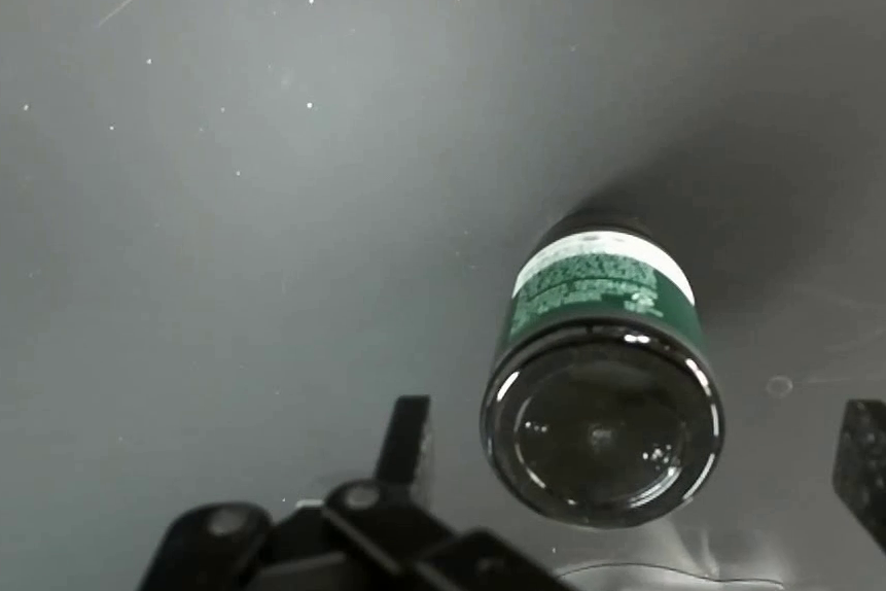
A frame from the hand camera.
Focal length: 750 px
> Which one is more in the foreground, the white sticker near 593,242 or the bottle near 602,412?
The closer one is the bottle.
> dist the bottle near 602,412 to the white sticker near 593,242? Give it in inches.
2.5 in or so.
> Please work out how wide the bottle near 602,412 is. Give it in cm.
Approximately 5.7 cm.
